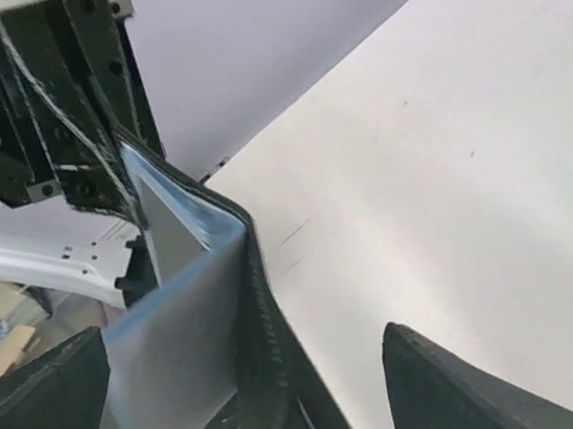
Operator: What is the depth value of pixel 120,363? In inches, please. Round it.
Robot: Around 6 inches.
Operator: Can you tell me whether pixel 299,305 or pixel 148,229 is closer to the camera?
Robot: Pixel 148,229.
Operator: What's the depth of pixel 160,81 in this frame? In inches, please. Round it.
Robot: Around 32 inches.
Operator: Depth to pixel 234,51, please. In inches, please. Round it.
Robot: Around 33 inches.
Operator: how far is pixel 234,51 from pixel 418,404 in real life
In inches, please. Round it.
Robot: Around 31 inches.
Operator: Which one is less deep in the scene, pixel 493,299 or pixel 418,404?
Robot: Pixel 418,404.
